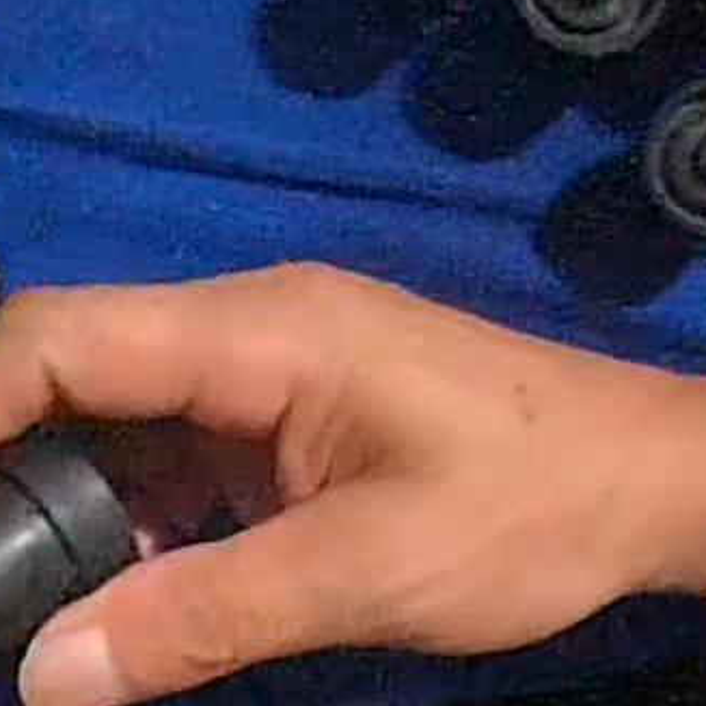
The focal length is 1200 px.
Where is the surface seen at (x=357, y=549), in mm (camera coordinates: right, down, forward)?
(1, 33, 199)

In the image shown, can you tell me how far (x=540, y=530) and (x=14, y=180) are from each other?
0.174 meters

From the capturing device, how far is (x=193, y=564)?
0.661ft

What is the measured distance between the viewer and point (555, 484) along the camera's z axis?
210 mm

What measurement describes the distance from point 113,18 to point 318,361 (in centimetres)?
14.9

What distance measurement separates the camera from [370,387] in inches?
7.86

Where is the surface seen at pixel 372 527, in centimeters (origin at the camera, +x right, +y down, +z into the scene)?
(0.3, 2.9, 20.0)

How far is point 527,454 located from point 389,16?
0.142m

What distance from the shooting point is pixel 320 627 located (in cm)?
20.1

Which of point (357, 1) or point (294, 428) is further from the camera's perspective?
point (357, 1)

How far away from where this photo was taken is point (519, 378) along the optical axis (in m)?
0.212

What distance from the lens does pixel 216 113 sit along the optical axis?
312 mm

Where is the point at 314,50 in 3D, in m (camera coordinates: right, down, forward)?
(-0.010, -0.077, 0.308)

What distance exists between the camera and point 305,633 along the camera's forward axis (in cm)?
20.1

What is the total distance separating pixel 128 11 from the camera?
1.011 ft

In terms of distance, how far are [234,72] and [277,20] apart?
1.7 centimetres

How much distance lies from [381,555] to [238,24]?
163mm

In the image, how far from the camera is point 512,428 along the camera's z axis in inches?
8.17

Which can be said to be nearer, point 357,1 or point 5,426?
point 5,426

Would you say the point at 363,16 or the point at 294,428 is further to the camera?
the point at 363,16
